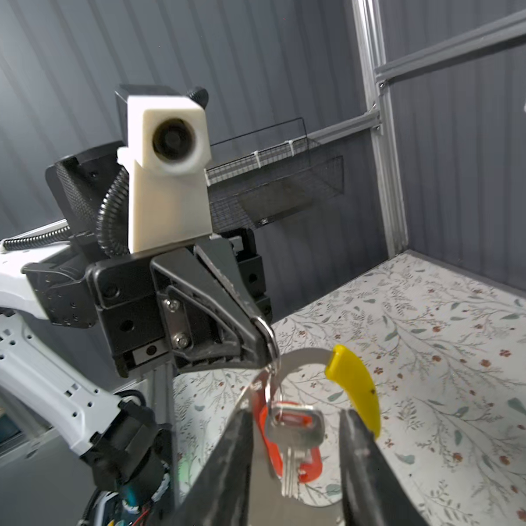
[INFO] Cam-frame TCP up/down to face the ribbed black hose at (111, 220): Up.
[INFO] the ribbed black hose at (111, 220) horizontal offset from tool tip: Left 0.126 m.
[INFO] forward reach from the fingertips to the ribbed black hose at (111, 220): 0.134 m.
